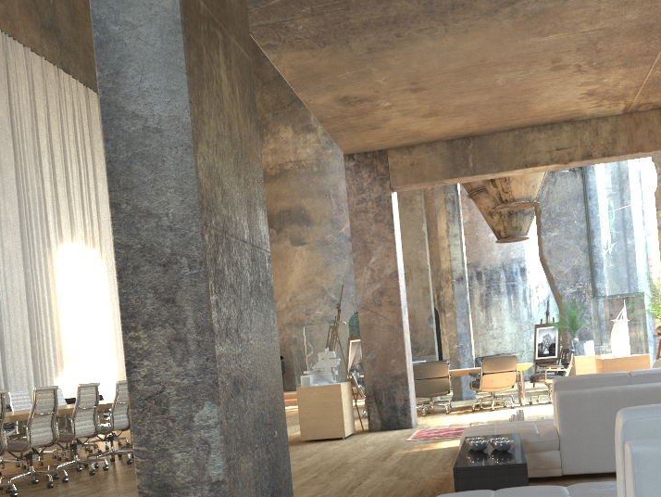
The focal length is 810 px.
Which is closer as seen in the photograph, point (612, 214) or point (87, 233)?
point (87, 233)

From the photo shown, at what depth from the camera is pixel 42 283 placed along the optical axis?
59.1 ft

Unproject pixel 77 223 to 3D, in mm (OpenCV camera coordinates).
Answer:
(-6120, -564, 20031)

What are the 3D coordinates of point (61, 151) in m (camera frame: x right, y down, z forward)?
(-6.36, -2.23, 19.87)

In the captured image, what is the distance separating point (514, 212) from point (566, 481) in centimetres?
1491

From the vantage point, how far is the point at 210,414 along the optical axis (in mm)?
3622

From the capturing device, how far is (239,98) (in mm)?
4605

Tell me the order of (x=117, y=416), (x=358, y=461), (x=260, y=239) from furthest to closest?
(x=117, y=416), (x=358, y=461), (x=260, y=239)

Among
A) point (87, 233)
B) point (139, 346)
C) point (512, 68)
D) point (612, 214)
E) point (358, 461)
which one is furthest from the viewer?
point (612, 214)

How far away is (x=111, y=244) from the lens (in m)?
21.6

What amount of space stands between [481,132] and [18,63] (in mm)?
11791

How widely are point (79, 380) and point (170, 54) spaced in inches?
638

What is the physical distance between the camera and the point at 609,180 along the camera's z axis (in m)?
56.7

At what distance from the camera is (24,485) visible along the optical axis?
27.4 ft

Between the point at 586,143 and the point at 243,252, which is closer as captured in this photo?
the point at 243,252

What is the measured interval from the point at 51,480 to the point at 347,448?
324 cm

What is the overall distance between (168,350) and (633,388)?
132 inches

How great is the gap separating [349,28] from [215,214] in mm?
3997

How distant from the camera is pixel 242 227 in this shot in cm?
433

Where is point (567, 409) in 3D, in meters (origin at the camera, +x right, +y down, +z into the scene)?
(1.64, 1.10, 5.52)

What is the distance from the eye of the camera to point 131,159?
3845 mm

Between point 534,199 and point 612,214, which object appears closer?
point 534,199

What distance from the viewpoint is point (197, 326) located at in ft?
12.1
